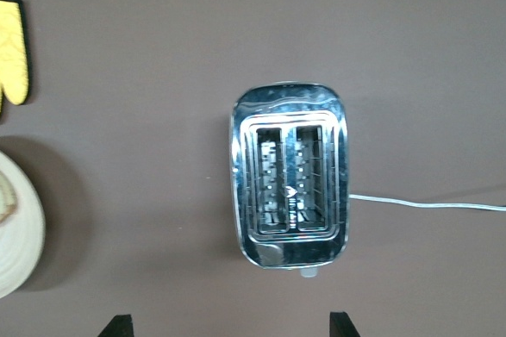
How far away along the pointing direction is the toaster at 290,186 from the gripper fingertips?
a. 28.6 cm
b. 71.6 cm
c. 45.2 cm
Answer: a
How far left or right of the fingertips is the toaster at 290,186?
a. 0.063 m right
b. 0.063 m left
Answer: a
